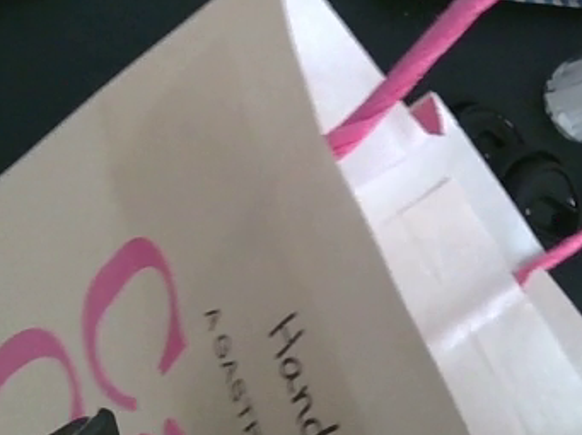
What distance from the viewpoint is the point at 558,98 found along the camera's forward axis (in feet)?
1.725

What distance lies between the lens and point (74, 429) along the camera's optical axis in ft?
0.295

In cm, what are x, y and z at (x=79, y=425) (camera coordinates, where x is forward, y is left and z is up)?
(9.1, 2.7, -2.7)

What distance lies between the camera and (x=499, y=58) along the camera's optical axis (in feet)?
1.754

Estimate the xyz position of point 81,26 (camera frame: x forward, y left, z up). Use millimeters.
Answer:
(402, 119, 110)

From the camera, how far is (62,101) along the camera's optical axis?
382mm

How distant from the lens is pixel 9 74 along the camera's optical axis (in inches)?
14.83

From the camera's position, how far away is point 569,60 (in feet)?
1.752

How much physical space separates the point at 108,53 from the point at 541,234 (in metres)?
0.297

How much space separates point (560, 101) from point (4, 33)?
0.400 meters

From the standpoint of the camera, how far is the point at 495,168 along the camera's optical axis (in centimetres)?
43.6

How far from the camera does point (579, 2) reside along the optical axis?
1.912 ft

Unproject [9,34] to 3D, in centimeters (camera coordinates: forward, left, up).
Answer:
(38.4, 15.2, 9.9)

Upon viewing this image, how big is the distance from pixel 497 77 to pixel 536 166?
12.1 centimetres

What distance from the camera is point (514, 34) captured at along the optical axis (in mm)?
552
